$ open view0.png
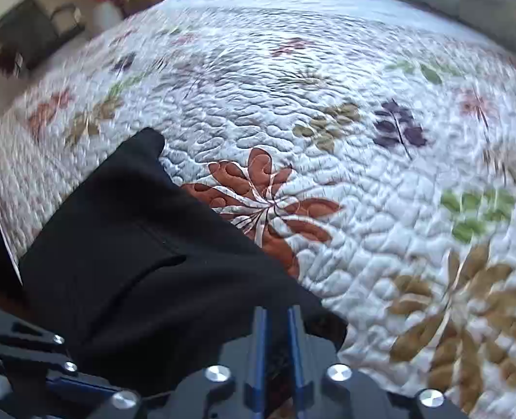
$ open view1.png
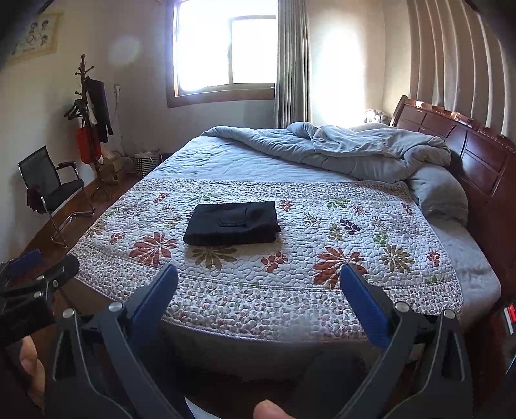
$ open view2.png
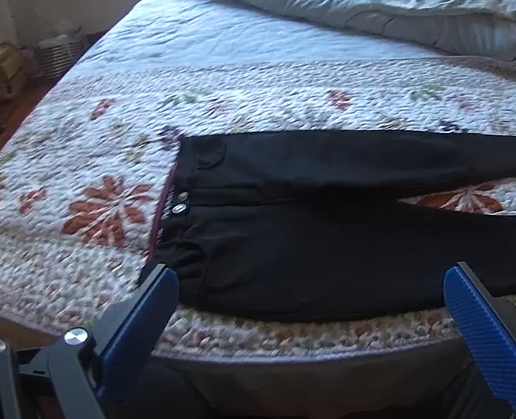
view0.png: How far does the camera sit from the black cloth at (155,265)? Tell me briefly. About 19cm.
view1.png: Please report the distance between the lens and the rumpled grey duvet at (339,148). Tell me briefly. 110cm, roughly.
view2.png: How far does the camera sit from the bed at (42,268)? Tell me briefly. 47cm.
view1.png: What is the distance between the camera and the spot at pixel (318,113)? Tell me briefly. About 197cm from the camera.
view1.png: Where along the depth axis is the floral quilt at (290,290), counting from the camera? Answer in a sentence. The depth is 50cm.
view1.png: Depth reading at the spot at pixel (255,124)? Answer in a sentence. The spot at pixel (255,124) sits about 221cm away.
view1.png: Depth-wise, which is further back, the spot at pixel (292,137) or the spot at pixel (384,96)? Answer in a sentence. The spot at pixel (384,96) lies farther out.
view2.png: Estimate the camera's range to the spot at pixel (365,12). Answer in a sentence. The depth is 98cm.
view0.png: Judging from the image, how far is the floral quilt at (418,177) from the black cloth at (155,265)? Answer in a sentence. The distance is about 25cm.
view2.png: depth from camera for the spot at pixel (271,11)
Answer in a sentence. It's 120cm away.
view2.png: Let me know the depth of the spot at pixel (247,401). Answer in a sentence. That's 45cm.
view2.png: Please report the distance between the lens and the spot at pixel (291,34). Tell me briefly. 105cm or so.
